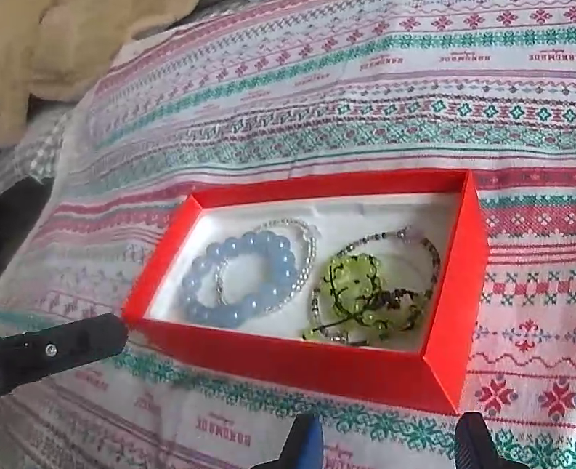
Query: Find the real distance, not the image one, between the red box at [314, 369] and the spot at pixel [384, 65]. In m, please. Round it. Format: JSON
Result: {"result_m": 0.27}
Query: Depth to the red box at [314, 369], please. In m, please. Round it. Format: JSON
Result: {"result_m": 0.19}
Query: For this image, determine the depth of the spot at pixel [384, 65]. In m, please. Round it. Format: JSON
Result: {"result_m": 0.36}
